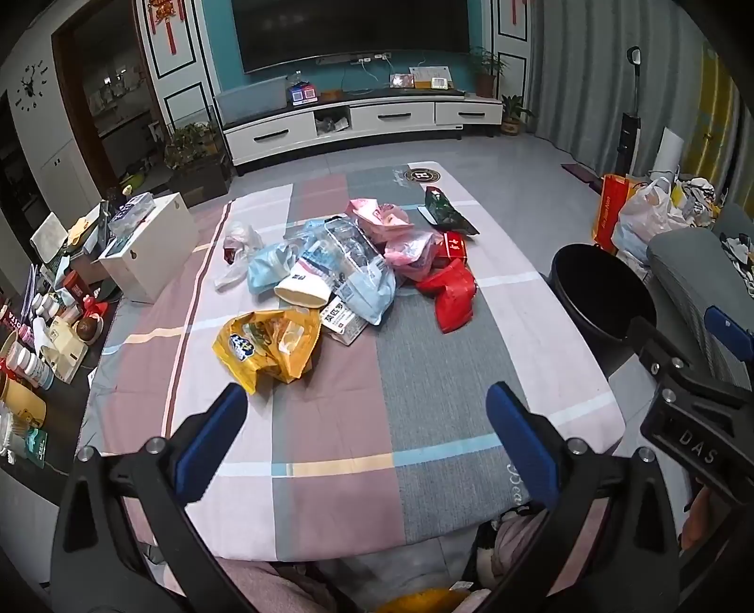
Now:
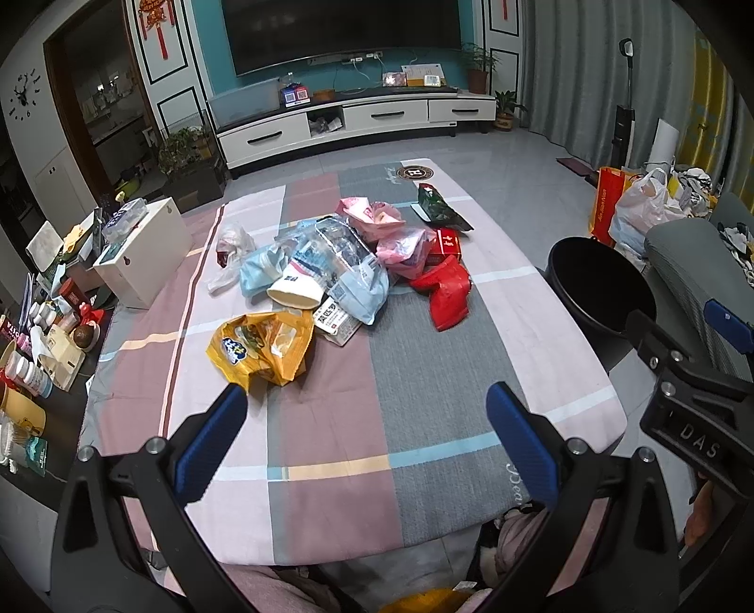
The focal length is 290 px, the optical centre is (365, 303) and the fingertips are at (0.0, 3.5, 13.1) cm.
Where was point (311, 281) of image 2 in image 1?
[319, 280]
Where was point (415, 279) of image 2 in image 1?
[422, 281]
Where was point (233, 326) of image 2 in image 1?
[241, 322]
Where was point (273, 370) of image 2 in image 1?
[280, 367]
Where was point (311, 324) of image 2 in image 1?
[319, 322]
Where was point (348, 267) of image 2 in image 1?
[357, 267]
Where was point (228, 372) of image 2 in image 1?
[235, 369]
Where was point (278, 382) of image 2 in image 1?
[284, 379]
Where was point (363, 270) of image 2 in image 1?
[371, 271]
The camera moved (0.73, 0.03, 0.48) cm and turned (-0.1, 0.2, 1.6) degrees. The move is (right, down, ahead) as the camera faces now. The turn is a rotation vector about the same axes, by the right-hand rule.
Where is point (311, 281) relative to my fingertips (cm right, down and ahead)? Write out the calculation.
Match in image 1: (319, 280)
Lens distortion: small
Corrected for the turn = (319, 280) rotated by (0.1, -0.2, -1.6) degrees = (317, 281)
Disparity in x = 317 - 311 = 6 px, too small to triangulate
Depth by eye ≈ 35.5 cm
Right of the camera = (x - centre x) * depth / focal length = (311 - 365) * 35.5 / 290 = -6.6 cm
Down from the camera = (y - centre y) * depth / focal length = (281 - 303) * 35.5 / 290 = -2.7 cm
From the fingertips = (right, down, depth) - fingertips = (-6.6, -2.7, 35.5) - (0.0, 3.5, 13.1) = (-6.6, -6.2, 22.4) cm
Between the fingers? no
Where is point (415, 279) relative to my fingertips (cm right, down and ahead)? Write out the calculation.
Match in image 1: (422, 281)
Lens distortion: small
Corrected for the turn = (422, 281) rotated by (0.1, -0.2, -1.6) degrees = (420, 279)
Disparity in x = 420 - 415 = 5 px, too small to triangulate
Depth by eye ≈ 36.8 cm
Right of the camera ≈ 6.5 cm
Down from the camera ≈ -3.1 cm
From the fingertips = (right, down, depth) - fingertips = (6.5, -3.1, 36.8) - (0.0, 3.5, 13.1) = (6.5, -6.6, 23.7) cm
Between the fingers? no
